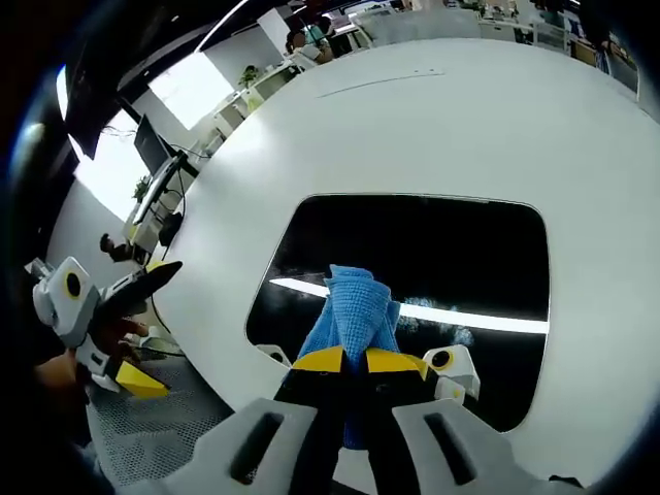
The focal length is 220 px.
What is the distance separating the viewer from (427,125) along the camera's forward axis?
21.5cm

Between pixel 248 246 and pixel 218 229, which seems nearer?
pixel 248 246

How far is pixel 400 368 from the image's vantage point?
0.078 meters

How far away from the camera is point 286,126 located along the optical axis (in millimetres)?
406

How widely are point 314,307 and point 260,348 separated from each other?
63mm

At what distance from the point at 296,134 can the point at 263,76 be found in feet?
13.516

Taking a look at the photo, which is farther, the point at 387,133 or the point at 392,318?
the point at 387,133

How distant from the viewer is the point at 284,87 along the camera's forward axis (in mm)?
800

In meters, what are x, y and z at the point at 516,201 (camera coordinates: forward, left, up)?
(0.127, -0.138, 0.038)

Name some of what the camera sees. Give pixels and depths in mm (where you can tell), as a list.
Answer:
- blue cleaning cloth [356,306]: 104 mm
- mirror [433,248]

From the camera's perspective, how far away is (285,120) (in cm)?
43.6

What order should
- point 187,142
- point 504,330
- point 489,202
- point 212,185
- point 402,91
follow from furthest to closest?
point 187,142 → point 212,185 → point 402,91 → point 489,202 → point 504,330

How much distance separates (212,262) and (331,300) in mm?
229

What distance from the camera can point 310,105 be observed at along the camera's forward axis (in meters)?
0.421

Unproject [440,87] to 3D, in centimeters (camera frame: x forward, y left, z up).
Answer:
(25.7, -16.5, 27.3)

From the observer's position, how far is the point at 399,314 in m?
0.129

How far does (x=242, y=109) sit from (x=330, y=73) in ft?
12.958

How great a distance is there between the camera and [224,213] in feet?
1.043
